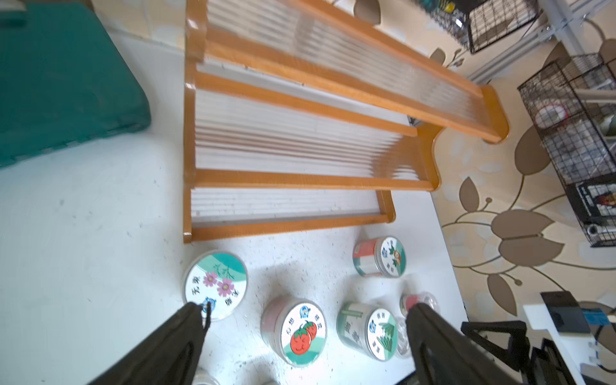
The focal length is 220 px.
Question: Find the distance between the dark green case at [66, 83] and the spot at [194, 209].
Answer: 0.226 m

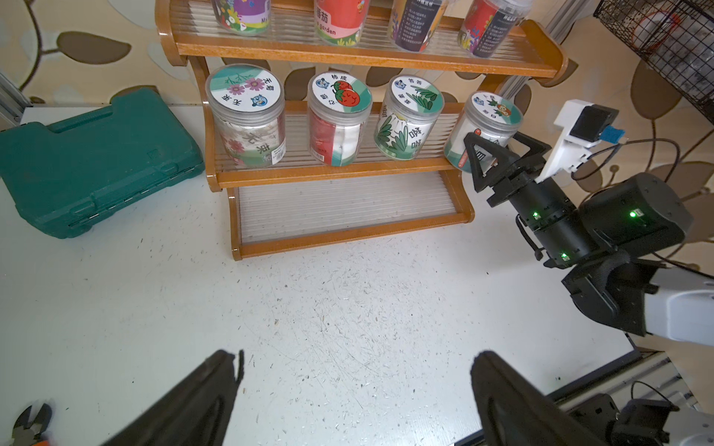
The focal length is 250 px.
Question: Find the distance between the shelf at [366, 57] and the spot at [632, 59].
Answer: 0.672 m

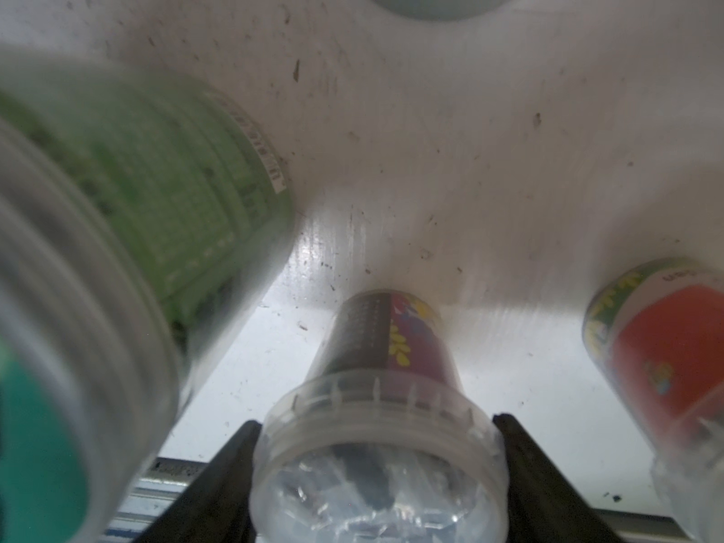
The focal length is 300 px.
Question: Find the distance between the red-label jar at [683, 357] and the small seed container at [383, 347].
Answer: 0.085 m

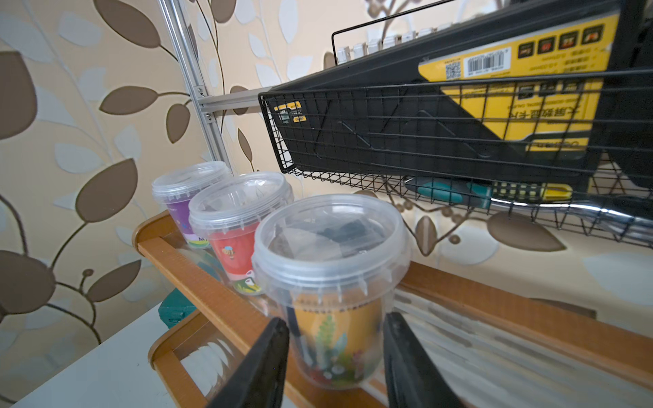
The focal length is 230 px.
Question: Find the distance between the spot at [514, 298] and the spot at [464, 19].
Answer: 0.260 m

